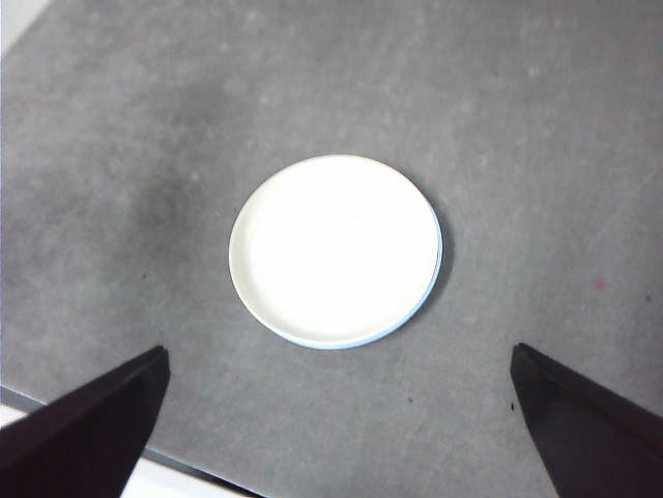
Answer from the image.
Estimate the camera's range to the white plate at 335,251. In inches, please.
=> Roughly 18.8 in from the viewpoint.
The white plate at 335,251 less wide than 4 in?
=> no
